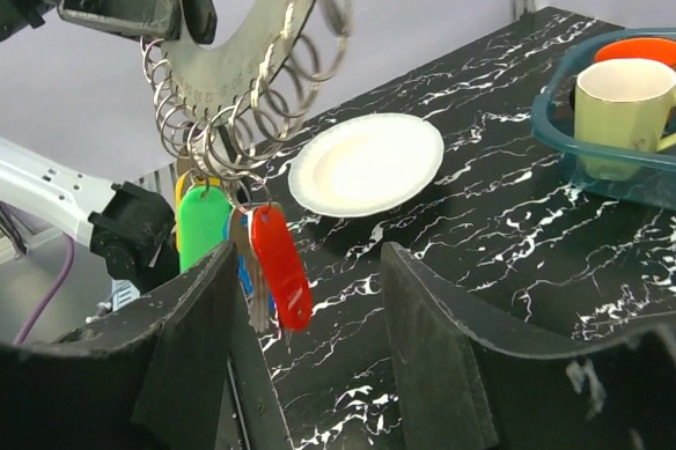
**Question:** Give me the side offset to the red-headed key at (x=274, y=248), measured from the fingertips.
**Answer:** 1.2 centimeters to the left.

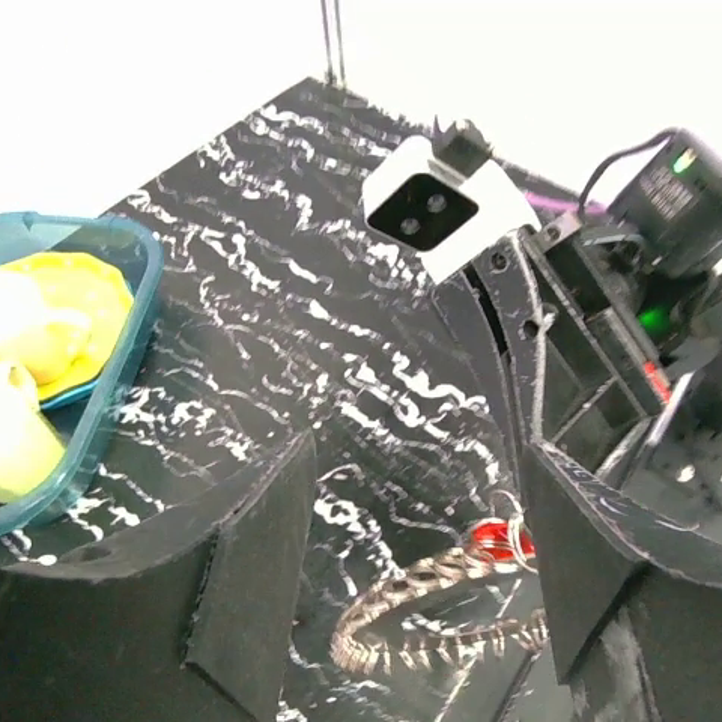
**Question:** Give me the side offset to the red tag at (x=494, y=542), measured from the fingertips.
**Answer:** 2.6 centimeters to the right.

